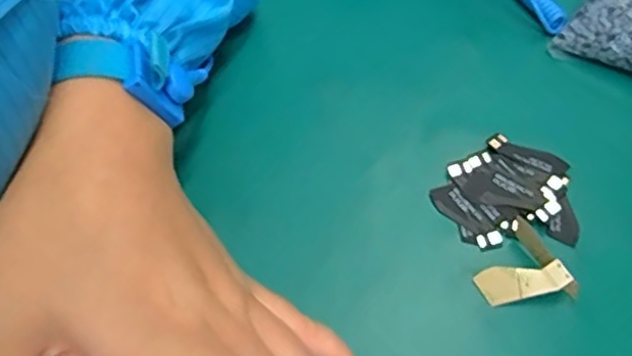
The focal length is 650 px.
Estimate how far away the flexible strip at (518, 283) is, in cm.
26.9
